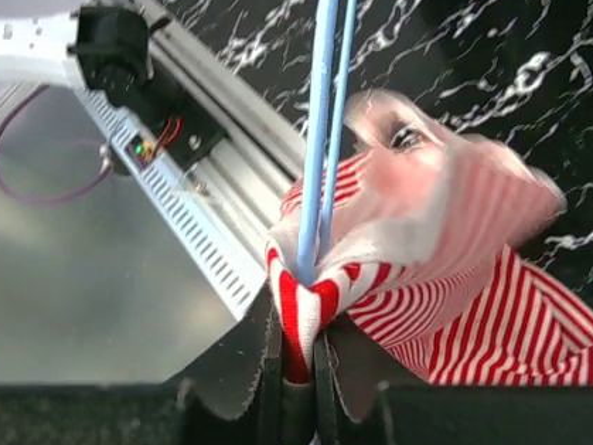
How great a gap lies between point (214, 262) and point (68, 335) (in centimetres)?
20.0

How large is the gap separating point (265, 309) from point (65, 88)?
79.1 centimetres

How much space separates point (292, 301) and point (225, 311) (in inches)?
17.57

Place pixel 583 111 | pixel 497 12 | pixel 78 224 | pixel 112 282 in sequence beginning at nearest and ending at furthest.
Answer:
pixel 583 111 < pixel 497 12 < pixel 112 282 < pixel 78 224

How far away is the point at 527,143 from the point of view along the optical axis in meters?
0.473

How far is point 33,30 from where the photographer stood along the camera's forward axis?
55.1 cm

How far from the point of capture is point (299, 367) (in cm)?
10.3

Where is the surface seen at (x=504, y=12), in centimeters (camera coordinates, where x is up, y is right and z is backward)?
(20.4, 20.2, -52.9)

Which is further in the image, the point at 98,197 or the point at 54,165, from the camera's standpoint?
the point at 54,165

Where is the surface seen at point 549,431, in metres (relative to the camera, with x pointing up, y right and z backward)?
(-0.012, 0.015, -0.032)

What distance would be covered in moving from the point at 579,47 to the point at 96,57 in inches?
17.88

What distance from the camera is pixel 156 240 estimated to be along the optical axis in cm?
62.0

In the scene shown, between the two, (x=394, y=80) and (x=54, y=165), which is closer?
(x=394, y=80)

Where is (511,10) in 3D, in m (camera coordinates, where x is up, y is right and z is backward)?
(0.204, 0.207, -0.525)

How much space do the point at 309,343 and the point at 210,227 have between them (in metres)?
0.497

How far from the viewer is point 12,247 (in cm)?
72.6

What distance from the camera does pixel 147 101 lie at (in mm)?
622

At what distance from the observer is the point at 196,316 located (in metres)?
0.560

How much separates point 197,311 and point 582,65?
0.425 m

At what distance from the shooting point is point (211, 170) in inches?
24.44

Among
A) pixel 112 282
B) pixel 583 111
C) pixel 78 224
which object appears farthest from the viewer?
pixel 78 224

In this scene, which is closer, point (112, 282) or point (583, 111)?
point (583, 111)

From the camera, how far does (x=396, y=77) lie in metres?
0.556
